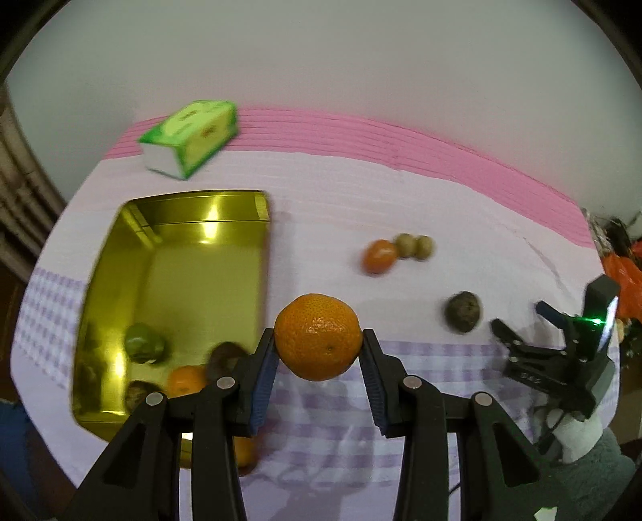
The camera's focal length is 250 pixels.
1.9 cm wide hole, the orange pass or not No
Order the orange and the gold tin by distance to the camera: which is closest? The orange
